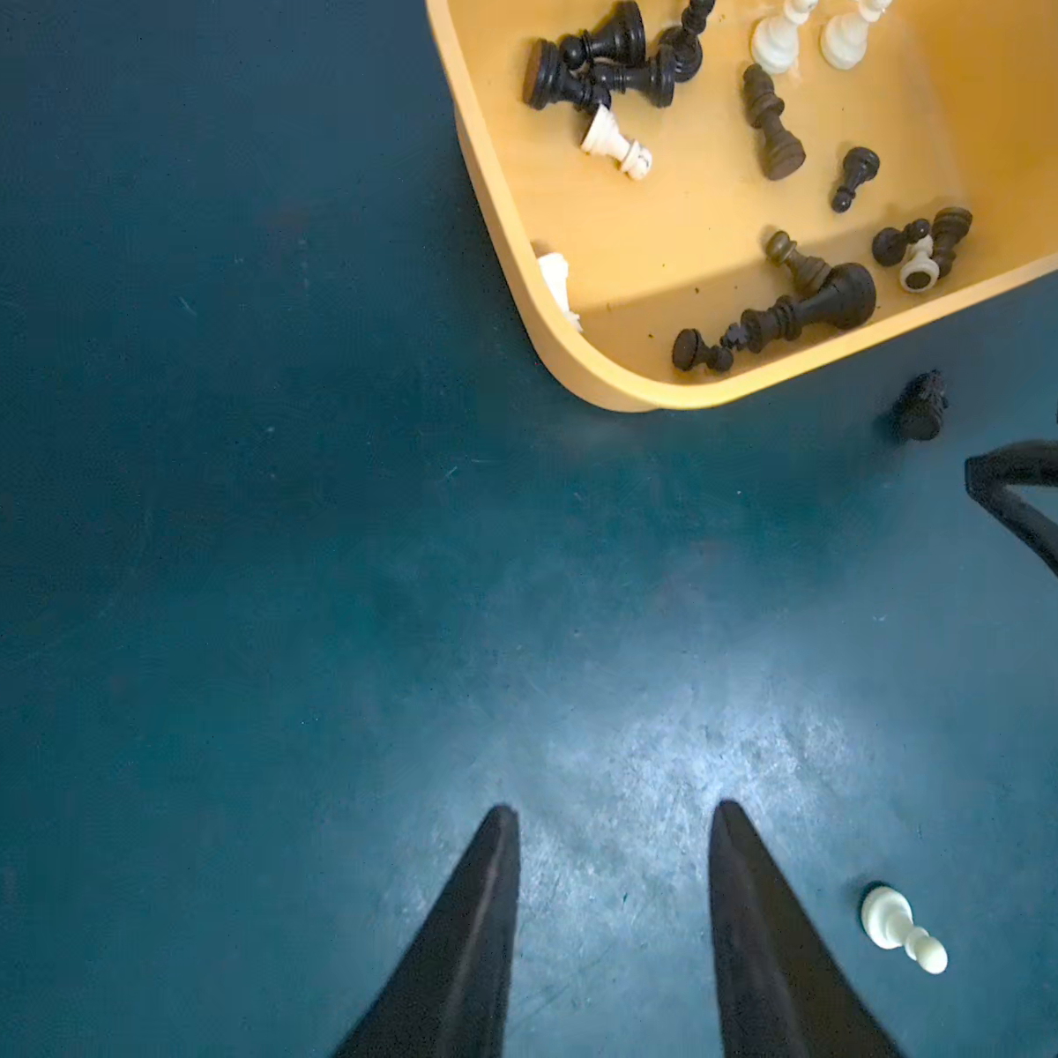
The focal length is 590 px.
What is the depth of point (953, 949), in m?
0.260
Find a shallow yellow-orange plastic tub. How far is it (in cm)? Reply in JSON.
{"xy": [975, 100], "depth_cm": 25.9}
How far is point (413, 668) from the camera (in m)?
0.207
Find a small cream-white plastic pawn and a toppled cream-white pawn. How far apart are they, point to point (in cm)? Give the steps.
Small cream-white plastic pawn: pixel (775, 46), depth ≈ 25.1 cm
Toppled cream-white pawn: pixel (605, 141), depth ≈ 22.7 cm
Gap across the image ≈ 8.9 cm
Depth gap = 25.1 − 22.7 = 2.4 cm
Straight-line distance = √(gap across the image² + depth gap²) = √(8.9² + 2.4²) = 9.2 cm
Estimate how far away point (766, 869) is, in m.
0.078
